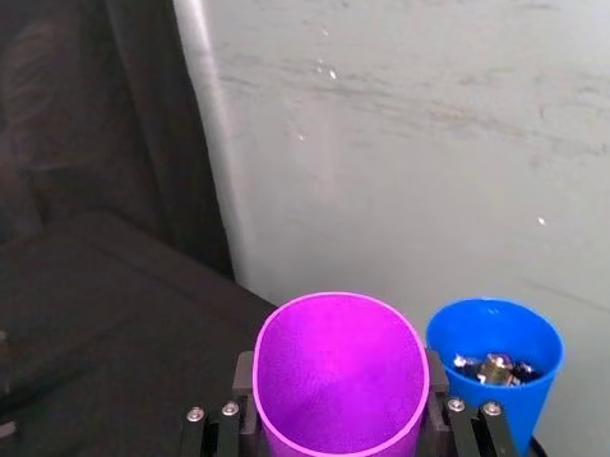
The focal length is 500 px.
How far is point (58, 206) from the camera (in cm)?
81.1
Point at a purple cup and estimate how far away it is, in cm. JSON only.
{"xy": [341, 377], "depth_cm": 17.2}
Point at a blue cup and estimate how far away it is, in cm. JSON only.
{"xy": [471, 328], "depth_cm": 27.6}
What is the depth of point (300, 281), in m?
1.026
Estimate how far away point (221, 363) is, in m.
0.496
